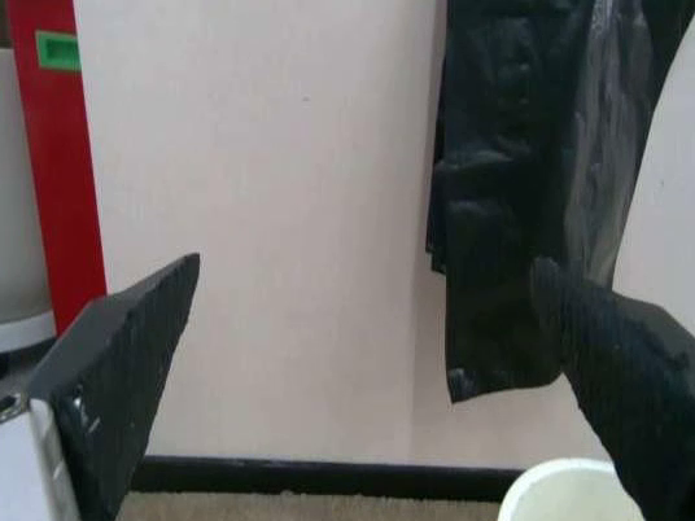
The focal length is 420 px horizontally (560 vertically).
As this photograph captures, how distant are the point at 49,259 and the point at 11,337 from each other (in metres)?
0.23

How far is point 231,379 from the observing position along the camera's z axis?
64.2cm

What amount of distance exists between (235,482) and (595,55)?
2.230ft

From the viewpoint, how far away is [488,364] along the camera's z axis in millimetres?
517

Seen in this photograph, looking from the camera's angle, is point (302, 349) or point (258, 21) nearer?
point (258, 21)

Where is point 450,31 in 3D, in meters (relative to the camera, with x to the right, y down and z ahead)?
(0.112, -0.188, 0.466)

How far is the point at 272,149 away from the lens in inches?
21.40

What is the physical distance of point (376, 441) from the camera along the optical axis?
69.4 cm

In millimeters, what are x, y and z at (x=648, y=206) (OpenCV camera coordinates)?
(423, -56, 607)

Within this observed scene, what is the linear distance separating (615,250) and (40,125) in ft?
2.92

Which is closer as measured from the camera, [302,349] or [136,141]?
[136,141]

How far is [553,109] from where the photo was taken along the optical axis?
46.3cm

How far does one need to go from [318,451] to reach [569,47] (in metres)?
0.55

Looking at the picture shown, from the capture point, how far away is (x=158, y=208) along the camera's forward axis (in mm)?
553

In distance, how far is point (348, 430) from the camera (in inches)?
26.96

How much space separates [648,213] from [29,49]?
0.95 m

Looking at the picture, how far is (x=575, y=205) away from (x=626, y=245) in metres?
0.19

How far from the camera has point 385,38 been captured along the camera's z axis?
516mm

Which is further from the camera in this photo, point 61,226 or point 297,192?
point 61,226

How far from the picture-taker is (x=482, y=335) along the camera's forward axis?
0.51 metres

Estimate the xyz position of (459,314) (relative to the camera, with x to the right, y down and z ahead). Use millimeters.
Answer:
(131, 48, 501)
